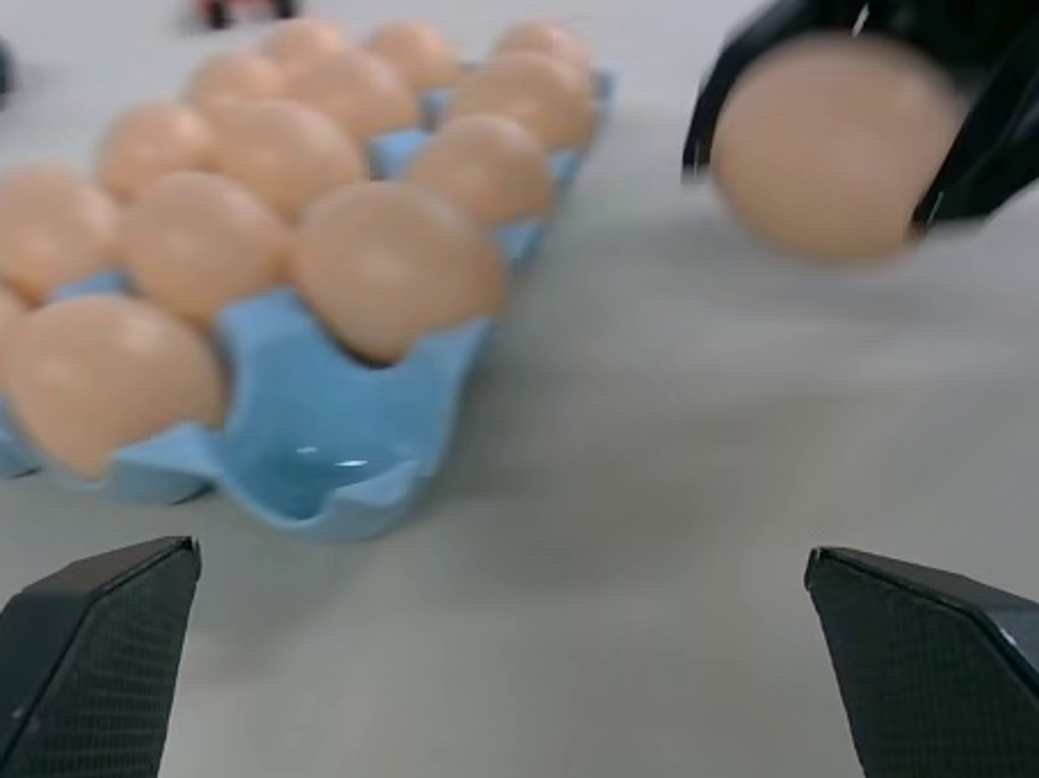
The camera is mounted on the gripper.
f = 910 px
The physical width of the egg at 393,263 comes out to 3.7 cm.
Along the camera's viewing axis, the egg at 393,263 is 17.2 cm out.
